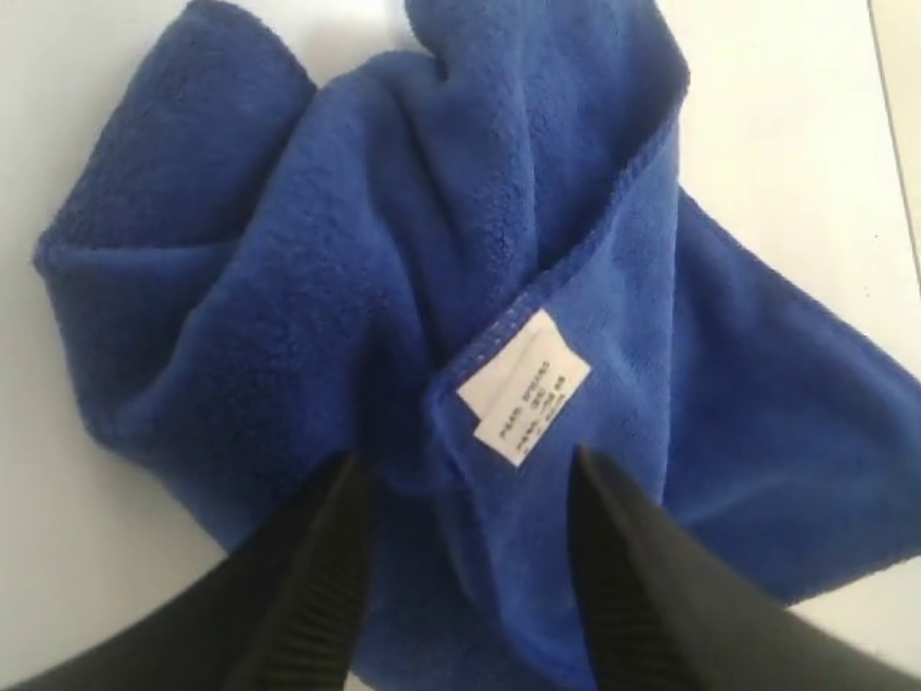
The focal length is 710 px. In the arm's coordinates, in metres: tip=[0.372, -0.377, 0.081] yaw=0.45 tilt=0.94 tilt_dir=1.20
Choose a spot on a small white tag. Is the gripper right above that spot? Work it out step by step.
Small white tag: pixel (549, 375)
Going straight down, the gripper lands at: (290, 496)
Error right in the picture ≈ 0.030 m
Error up in the picture ≈ 0.025 m
Picture right, in the arm's axes = (cos(yaw), sin(yaw)) = (cos(0.45), sin(0.45)) = (0.900, 0.435)
Picture up, in the arm's axes = (-sin(yaw), cos(yaw)) = (-0.435, 0.900)
Move = error right × picture right + error up × picture up = 0.030 × (0.900, 0.435) + 0.025 × (-0.435, 0.900) = (0.016, 0.036) m
Target = tip + move = (0.372, -0.377) + (0.016, 0.036) = (0.388, -0.341) m
Length of the move = √(0.016² + 0.036²) = 0.039 m
Lined up (within 0.02 m)? 0.039 ≥ 0.02, so no
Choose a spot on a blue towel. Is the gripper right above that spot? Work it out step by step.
Blue towel: pixel (282, 265)
Going straight down, the gripper lands at: (290, 496)
Error right in the picture ≈ -0.025 m
Error up in the picture ≈ 0.041 m
Picture right, in the arm's axes = (cos(yaw), sin(yaw)) = (cos(0.45), sin(0.45)) = (0.900, 0.435)
Picture up, in the arm's axes = (-sin(yaw), cos(yaw)) = (-0.435, 0.900)
Move = error right × picture right + error up × picture up = -0.025 × (0.900, 0.435) + 0.041 × (-0.435, 0.900) = (-0.040, 0.026) m
Target = tip + move = (0.372, -0.377) + (-0.040, 0.026) = (0.332, -0.351) m
Length of the move = √((-0.040)² + 0.026²) = 0.048 m
Lined up (within 0.02 m)? 0.048 ≥ 0.02, so no
